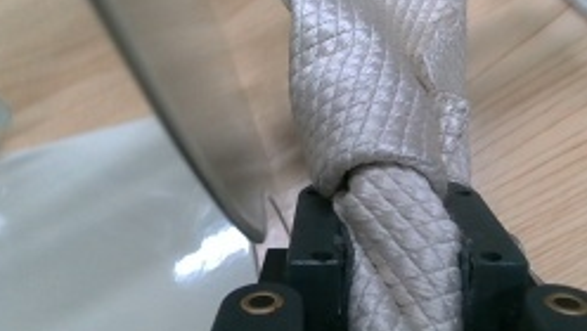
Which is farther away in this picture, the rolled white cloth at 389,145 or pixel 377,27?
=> Pixel 377,27
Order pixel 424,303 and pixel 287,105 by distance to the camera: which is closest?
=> Pixel 424,303
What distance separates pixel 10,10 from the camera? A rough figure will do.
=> 8in
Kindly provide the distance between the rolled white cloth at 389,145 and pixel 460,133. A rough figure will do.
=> 1in
